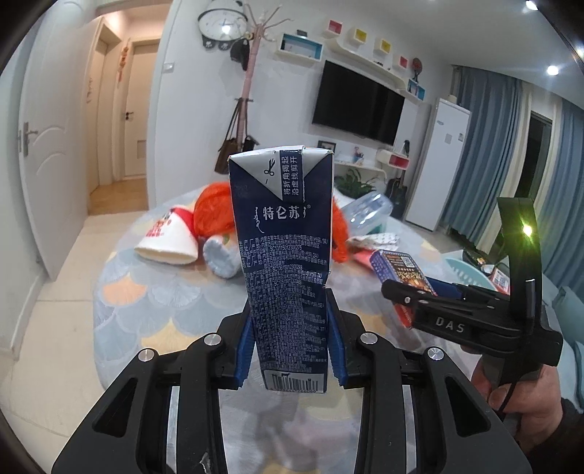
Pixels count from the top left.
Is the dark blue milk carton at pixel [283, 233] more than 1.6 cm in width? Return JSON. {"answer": true}
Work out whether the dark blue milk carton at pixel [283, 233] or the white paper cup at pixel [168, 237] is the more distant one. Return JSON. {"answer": "white paper cup"}
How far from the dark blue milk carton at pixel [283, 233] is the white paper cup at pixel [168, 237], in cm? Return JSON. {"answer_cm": 22.1}
